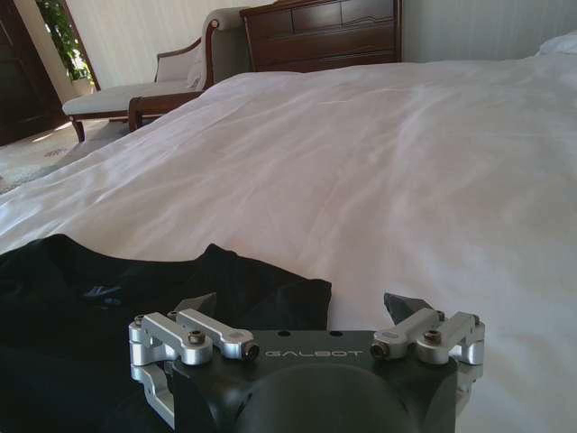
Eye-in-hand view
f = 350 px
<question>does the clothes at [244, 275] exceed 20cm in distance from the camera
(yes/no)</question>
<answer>Yes</answer>
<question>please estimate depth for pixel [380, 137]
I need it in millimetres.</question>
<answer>Approx. 549mm</answer>
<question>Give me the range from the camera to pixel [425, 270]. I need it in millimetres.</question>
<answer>Approx. 295mm</answer>
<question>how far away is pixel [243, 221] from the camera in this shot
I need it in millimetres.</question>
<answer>Approx. 399mm</answer>
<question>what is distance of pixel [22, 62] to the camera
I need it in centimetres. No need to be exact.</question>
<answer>Approx. 395cm</answer>
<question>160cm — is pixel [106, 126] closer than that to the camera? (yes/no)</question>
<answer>No</answer>
